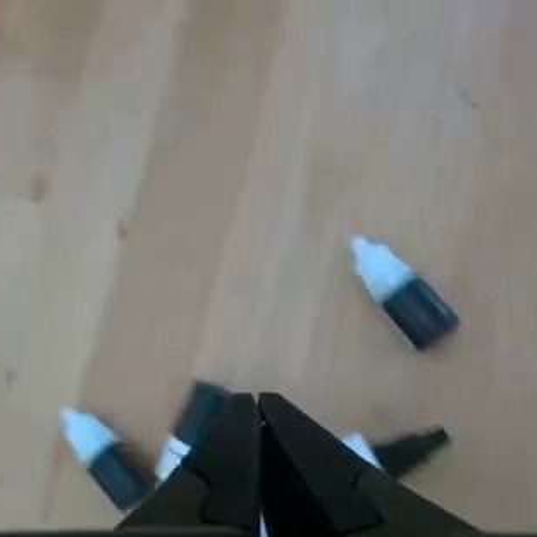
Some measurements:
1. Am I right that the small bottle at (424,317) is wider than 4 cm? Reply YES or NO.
NO
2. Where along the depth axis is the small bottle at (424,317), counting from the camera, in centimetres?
about 19.4 cm
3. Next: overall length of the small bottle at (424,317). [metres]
about 0.049 m
